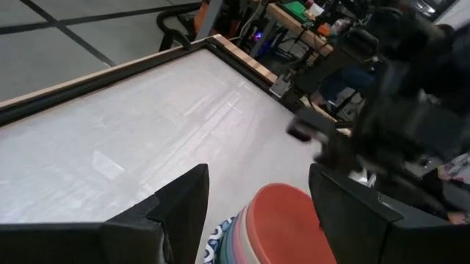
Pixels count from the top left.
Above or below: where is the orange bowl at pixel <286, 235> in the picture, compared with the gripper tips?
below
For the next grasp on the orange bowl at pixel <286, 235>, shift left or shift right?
right
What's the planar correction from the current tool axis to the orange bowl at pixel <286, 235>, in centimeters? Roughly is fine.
right by 6 cm / down by 20 cm
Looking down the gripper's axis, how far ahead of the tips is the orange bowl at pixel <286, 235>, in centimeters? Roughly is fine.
about 17 cm
